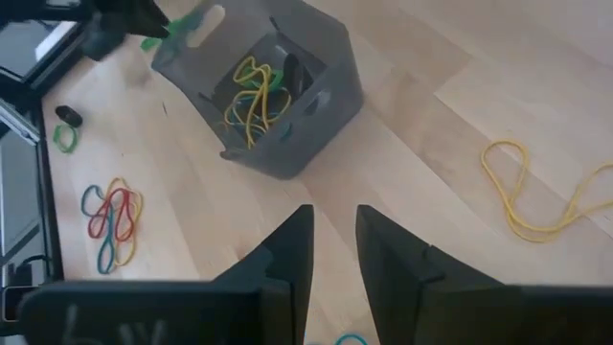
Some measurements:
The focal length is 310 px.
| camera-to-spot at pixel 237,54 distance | 0.381 m. |
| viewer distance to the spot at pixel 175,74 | 0.340 m. |
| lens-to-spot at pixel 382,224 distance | 0.088 m. |
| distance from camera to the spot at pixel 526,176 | 0.222 m. |
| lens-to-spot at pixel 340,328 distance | 0.240 m. |
